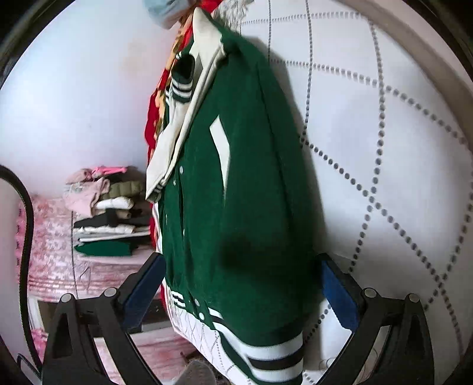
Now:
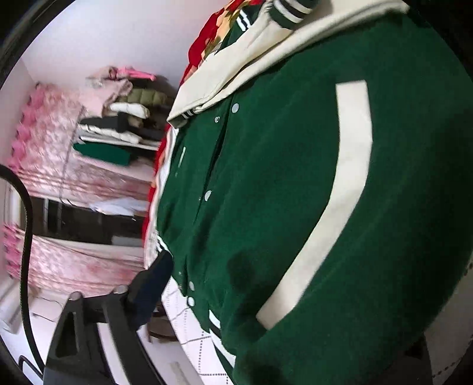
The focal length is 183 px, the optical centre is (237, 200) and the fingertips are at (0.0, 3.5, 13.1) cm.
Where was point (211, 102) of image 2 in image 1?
[168, 172]
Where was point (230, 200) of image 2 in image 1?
[192, 223]
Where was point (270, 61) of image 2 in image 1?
[185, 131]
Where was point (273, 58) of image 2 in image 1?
[185, 129]
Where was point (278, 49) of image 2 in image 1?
[185, 121]
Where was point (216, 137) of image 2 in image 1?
[178, 194]
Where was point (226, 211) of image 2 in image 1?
[192, 230]
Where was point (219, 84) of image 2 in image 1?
[167, 157]
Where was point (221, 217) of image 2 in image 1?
[191, 234]
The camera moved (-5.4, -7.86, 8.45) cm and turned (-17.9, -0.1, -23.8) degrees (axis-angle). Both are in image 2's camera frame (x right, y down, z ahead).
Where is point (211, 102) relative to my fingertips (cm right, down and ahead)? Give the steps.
Same point in image 1: (168, 172)
Lens distortion: too large to triangulate
Depth ≈ 28.9 cm
Right of the camera ≈ -4.6 cm
Down from the camera ≈ -17.5 cm
From the fingertips = (right, down, depth) - fingertips = (-4.6, -17.5, 28.9) - (0.0, 3.5, 13.1) = (-4.6, -21.0, 15.8) cm
If I closed now, would that point be between the fingertips? no
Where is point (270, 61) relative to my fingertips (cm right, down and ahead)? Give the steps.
Same point in image 1: (185, 131)
Lens distortion: too large to triangulate
Depth ≈ 16.1 cm
Right of the camera ≈ 3.8 cm
Down from the camera ≈ -15.8 cm
From the fingertips = (right, down, depth) - fingertips = (3.8, -15.8, 16.1) - (0.0, 3.5, 13.1) = (3.8, -19.3, 3.0) cm
If I closed now, would that point be between the fingertips? no
